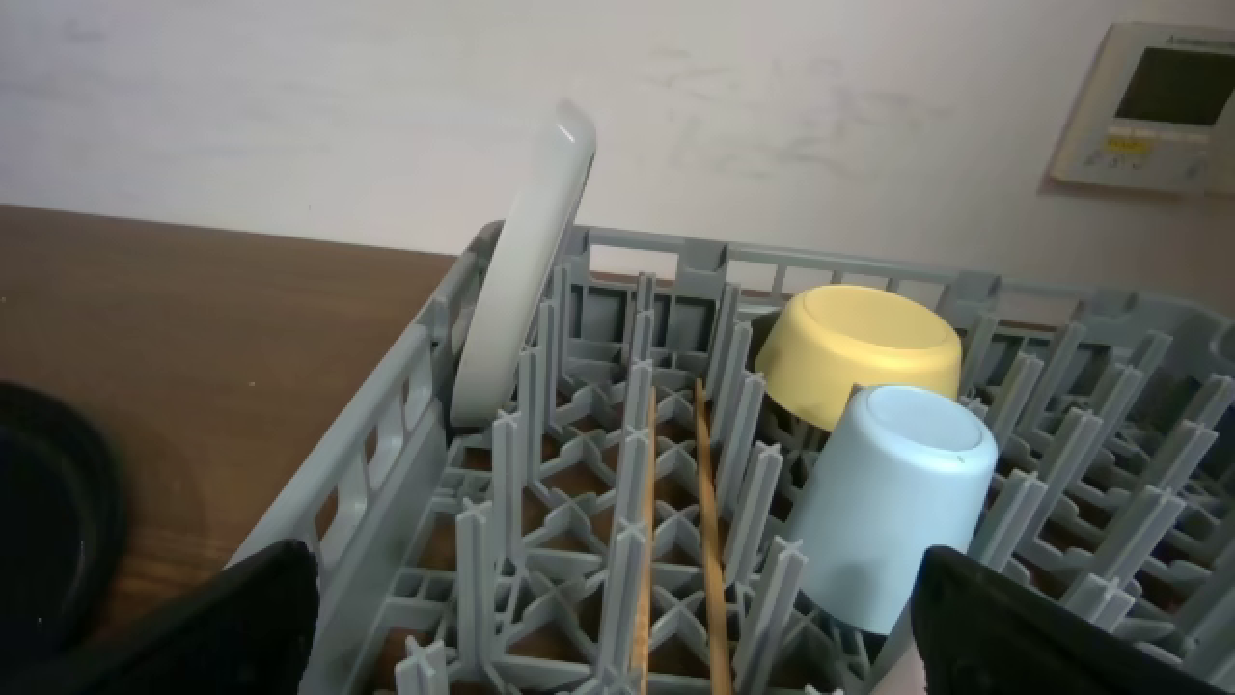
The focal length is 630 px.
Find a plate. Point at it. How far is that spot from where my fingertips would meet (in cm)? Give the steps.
Where the fingertips would meet: at (610, 575), depth ≈ 9.5 cm
Plate: at (525, 261), depth ≈ 26.1 cm
Forward = object depth − fingertip depth = 26.1 − 9.5 = 16.6 cm
Right of the fingertips ≈ -3.6 cm
Down from the fingertips ≈ -7.0 cm
Distance = √(forward² + right² + down²) = √(16.6² + (-3.6)² + (-7.0)²) = 18.4 cm
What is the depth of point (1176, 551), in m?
0.340
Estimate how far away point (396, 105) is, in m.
0.564
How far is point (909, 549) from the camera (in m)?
0.239
